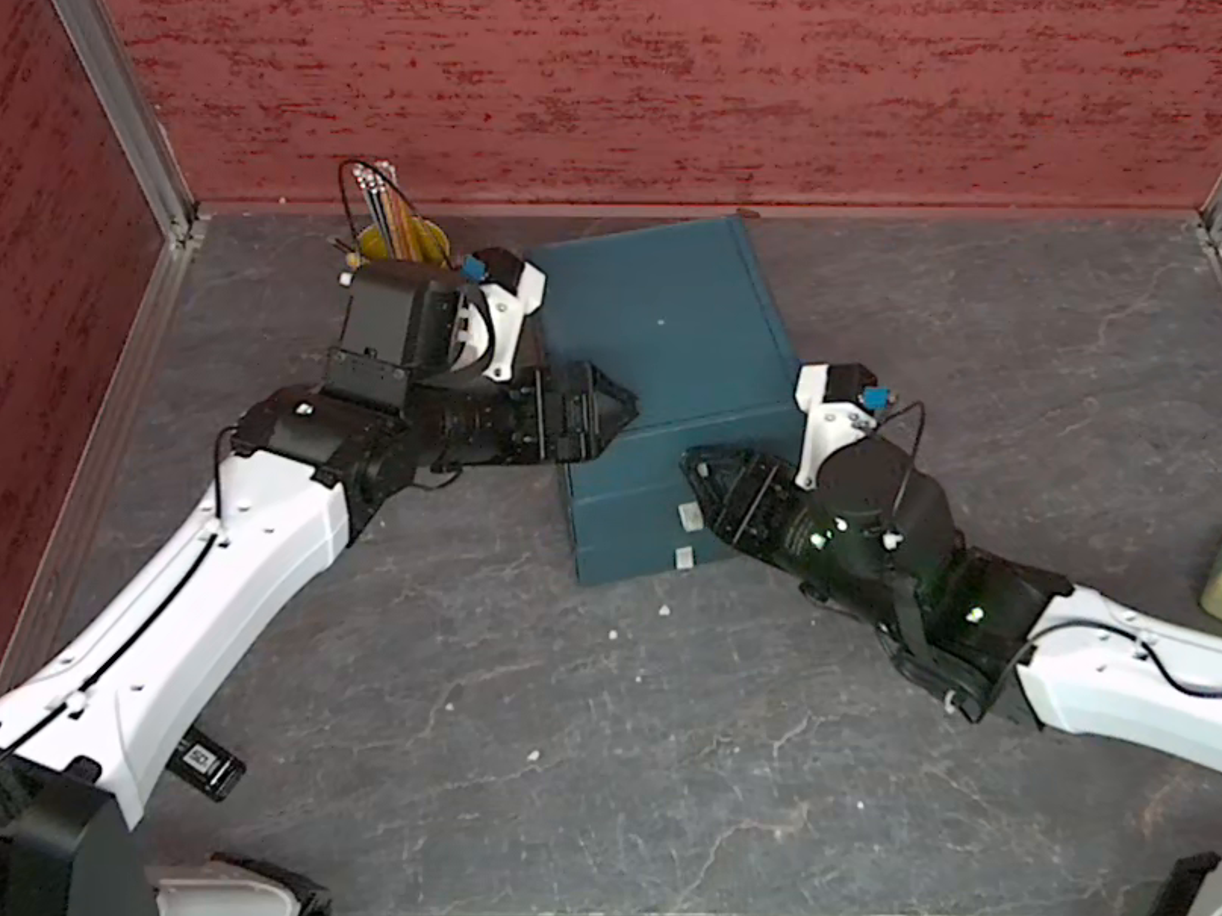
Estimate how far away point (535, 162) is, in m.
1.22
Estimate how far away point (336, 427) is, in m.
0.58
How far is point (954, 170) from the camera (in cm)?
123.4
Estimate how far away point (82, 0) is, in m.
1.03
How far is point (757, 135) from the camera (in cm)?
119.0
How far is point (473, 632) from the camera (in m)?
0.92
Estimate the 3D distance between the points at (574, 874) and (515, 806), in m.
0.07
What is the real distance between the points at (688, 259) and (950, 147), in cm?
45.1
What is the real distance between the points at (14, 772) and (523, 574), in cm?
54.5
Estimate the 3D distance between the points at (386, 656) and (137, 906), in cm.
47.4
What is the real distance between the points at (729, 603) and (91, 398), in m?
0.68
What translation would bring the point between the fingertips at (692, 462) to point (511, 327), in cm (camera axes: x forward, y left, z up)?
-6.9, 12.5, 10.0
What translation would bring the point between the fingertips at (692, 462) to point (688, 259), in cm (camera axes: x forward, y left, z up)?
9.1, 0.0, 15.4
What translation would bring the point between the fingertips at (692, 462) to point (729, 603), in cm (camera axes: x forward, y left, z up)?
13.1, -3.6, -13.8
